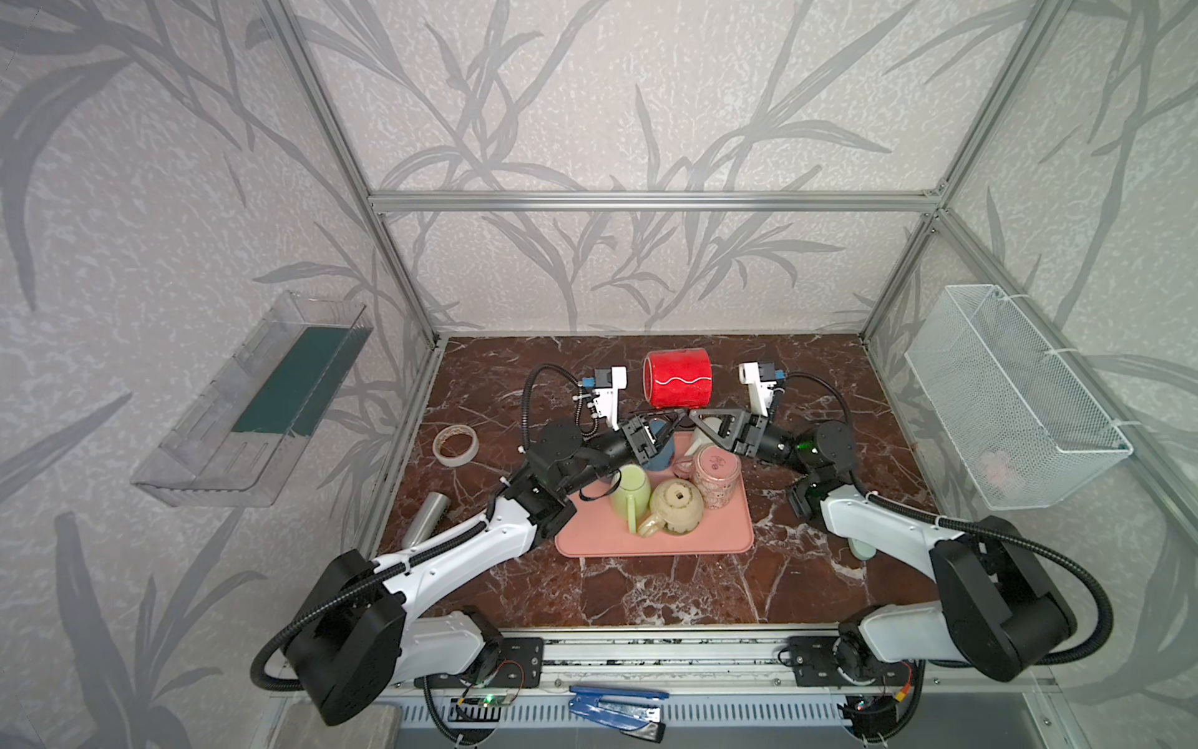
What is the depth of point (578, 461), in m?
0.582
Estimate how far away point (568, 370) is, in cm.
65.5
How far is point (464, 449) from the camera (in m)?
1.018
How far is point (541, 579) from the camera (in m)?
0.840
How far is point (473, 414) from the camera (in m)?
1.077
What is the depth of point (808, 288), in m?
1.185
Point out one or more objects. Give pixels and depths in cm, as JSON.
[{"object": "white wire basket", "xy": [1020, 420], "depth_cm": 65.1}, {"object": "tape roll", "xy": [465, 458], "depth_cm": 98.6}]
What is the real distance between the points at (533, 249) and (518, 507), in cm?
68.5
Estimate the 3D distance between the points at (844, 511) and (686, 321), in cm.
73.1
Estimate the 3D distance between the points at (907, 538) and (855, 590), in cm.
39.3
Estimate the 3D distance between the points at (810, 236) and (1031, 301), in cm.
43.5
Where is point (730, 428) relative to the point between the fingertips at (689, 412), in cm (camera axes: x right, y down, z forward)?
6.0, 2.3, -1.7
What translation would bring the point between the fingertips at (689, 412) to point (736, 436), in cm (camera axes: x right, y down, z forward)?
6.6, 3.3, -2.7
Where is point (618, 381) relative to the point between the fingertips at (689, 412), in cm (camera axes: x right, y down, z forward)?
-10.7, -4.7, -4.4
